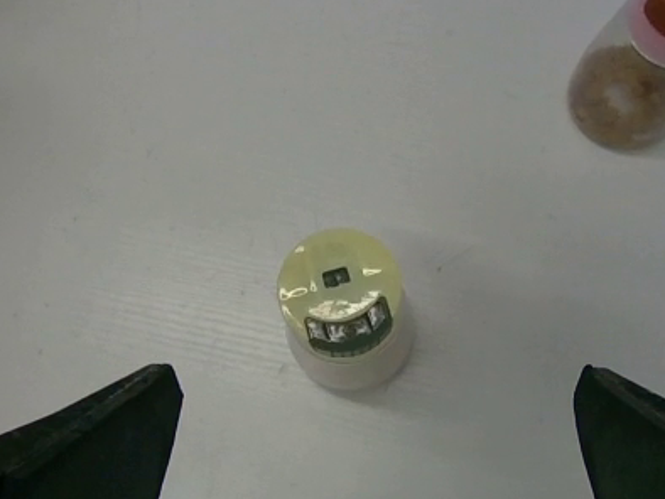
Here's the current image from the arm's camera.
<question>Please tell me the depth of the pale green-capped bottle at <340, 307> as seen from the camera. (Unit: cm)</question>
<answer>24.1 cm</answer>
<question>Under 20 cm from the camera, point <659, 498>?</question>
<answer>yes</answer>
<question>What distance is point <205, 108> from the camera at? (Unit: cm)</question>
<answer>38.5 cm</answer>
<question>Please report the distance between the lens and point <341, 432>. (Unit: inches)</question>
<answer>13.0 in</answer>
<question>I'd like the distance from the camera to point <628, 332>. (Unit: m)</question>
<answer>0.333 m</answer>
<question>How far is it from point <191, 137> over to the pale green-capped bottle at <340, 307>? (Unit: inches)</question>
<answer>7.2 in</answer>
